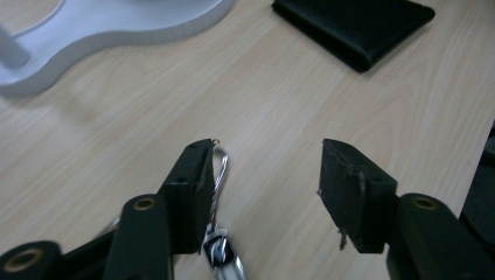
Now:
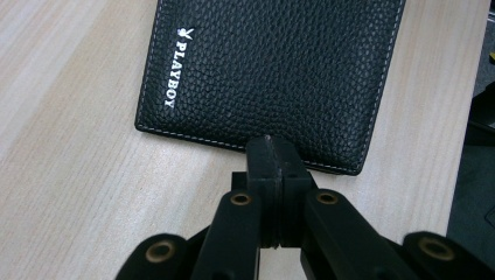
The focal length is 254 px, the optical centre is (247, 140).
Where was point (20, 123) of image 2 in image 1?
[239, 50]
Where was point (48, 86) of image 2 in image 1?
[253, 38]
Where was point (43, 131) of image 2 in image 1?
[250, 55]
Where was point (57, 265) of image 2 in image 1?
[253, 110]
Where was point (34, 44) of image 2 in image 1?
[248, 21]
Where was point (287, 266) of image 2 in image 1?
[379, 138]
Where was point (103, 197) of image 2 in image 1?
[278, 87]
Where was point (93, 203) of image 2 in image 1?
[273, 89]
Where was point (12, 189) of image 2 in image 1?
[234, 75]
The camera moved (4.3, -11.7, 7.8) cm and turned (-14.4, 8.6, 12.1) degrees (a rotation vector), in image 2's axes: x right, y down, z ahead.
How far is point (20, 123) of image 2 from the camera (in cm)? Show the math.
In image 1: (239, 50)
Lens distortion: small
With the camera's turn undone = (239, 50) rotated by (14.4, -8.6, -12.1) degrees = (167, -25)
Shift in y = -25 - 123 = -148 px
Pixels from centre = -25 - 140 = -165 px
Depth = (focal length · move down - pixels from centre · move ahead) / shift = (254 · (-11.7) - (-165) · 7.8) / (-148) = (-2971.8 - (-1287)) / (-148) = -1684.8 / (-148) = 11.4 cm
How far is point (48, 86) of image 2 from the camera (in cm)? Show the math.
In image 1: (253, 38)
Lens distortion: small
With the camera's turn undone = (253, 38) rotated by (14.4, -8.6, -12.1) degrees = (180, -43)
Shift in x = 180 - 48 = 132 px
Pixels from centre = 180 - 247 = -67 px
Depth = (focal length · move right - pixels from centre · move ahead) / shift = (254 · 4.3 - (-67) · 7.8) / 132 = (1092.2 - (-522.6)) / 132 = 1614.8 / 132 = 12.2 cm
